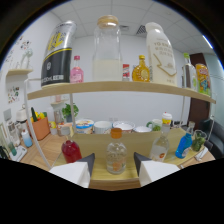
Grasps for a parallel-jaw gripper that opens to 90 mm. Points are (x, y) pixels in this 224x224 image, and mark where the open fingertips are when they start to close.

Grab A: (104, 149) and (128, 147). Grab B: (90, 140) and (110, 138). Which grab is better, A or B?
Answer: A

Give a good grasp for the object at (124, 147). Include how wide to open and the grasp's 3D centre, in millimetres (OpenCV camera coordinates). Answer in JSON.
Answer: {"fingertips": [[105, 148], [126, 145]], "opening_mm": 37, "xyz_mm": [8, 58, 139]}

